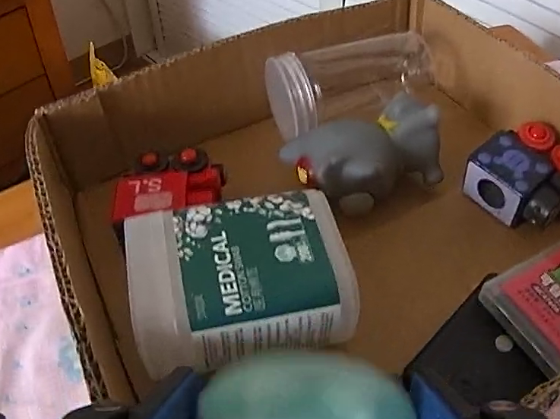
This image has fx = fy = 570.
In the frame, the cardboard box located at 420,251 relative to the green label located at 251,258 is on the right.
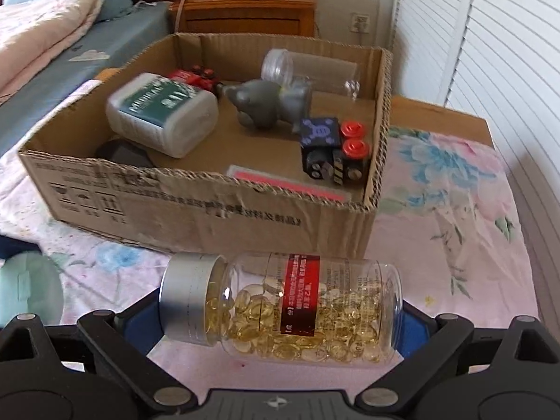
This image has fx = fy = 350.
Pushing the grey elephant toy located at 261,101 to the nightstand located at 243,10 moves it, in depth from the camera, farther
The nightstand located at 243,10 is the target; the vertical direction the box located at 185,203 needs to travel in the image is up.
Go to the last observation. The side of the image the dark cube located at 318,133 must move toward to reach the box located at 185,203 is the left.
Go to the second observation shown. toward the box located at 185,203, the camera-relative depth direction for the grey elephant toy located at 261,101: closer
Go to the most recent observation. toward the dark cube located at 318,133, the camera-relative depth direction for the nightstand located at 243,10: closer
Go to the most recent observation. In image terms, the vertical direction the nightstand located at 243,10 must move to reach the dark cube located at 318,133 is down.
